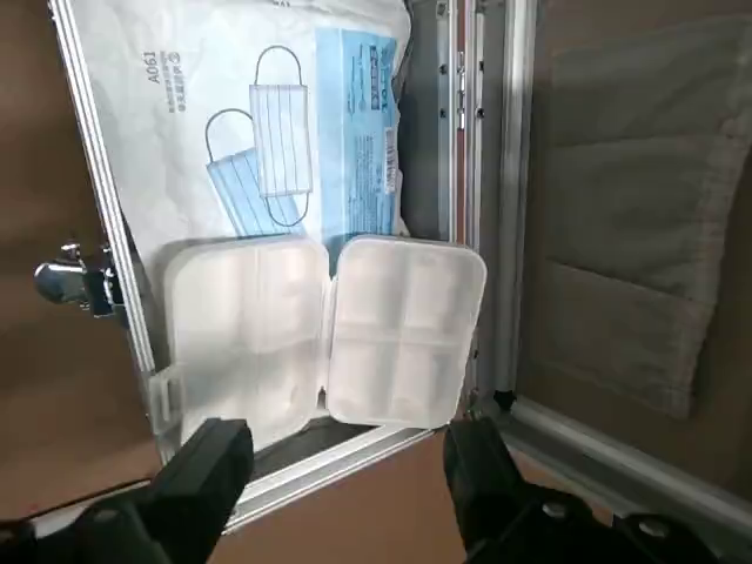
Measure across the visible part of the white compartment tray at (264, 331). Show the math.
True span: about 14.8 cm
Edge pixels: (170, 342), (470, 342)
Span in the image = 470 - 170 = 300 px
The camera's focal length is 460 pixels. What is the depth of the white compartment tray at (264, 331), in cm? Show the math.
Depth = focal length * true span / span in the image = 460 * 14.8 / 300 = 22.7 cm
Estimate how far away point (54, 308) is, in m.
0.251
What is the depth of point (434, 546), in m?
0.494
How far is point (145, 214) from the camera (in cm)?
18.3
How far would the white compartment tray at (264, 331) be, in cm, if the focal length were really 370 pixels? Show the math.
Depth = focal length * true span / span in the image = 370 * 14.8 / 300 = 18.3 cm
